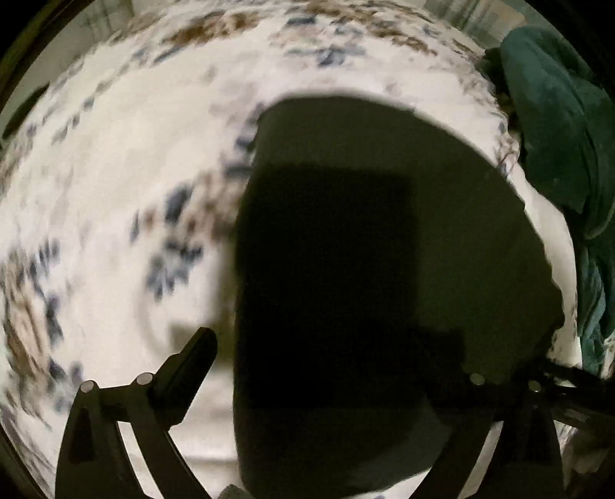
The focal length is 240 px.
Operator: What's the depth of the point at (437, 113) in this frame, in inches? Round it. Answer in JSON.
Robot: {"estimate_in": 8}
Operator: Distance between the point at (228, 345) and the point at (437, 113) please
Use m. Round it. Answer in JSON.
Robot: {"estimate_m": 0.31}
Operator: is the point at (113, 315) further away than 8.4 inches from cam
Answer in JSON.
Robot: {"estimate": false}
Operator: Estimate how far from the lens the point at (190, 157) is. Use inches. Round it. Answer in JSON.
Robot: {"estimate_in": 6}
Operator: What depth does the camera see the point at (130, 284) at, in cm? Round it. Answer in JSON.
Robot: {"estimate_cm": 12}
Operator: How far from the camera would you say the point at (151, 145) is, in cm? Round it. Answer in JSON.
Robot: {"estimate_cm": 14}
